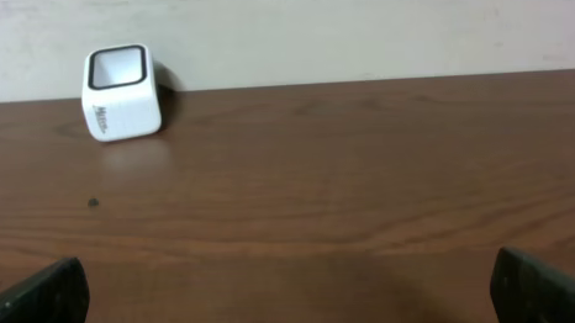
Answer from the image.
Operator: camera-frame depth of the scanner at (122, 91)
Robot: 460 mm
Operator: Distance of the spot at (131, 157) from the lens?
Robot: 460 mm
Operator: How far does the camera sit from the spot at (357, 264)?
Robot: 306 mm
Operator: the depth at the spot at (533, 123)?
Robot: 456 mm
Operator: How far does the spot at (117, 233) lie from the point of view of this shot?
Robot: 356 mm
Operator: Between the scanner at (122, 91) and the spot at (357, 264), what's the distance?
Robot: 330 mm
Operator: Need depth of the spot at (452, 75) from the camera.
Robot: 578 mm
